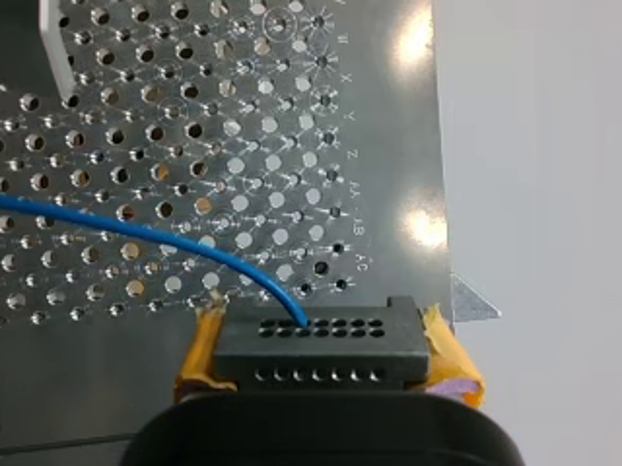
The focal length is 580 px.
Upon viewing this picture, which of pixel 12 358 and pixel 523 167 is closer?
pixel 12 358

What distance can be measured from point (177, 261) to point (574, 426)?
10.66 inches

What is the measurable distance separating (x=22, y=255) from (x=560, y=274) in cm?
30.5

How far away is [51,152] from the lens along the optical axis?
0.302 m

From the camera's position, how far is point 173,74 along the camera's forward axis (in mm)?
309

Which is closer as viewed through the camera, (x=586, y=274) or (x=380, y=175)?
(x=380, y=175)

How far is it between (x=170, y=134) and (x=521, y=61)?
0.204 meters

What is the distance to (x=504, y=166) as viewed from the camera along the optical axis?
13.63 inches

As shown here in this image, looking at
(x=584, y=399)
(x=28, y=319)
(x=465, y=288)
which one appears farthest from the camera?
(x=584, y=399)

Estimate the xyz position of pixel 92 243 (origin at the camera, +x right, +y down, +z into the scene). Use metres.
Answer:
(-0.114, 0.006, 0.307)

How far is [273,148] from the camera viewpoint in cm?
31.3

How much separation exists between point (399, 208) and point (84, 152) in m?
0.169

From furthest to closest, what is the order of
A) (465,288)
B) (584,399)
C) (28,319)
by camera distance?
(584,399)
(465,288)
(28,319)

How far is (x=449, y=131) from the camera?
34.2cm

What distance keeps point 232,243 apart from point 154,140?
0.220 feet

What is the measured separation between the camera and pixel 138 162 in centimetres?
30.7

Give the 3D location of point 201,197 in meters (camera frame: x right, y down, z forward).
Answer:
(-0.058, -0.019, 0.311)

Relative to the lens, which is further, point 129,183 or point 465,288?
point 465,288

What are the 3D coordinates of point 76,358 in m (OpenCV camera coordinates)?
(-0.124, 0.066, 0.309)

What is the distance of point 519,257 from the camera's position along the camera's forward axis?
1.147 feet

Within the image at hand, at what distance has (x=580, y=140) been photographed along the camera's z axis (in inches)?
13.81

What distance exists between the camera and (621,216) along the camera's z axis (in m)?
0.358

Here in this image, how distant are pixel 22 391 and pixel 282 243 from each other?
0.517 feet
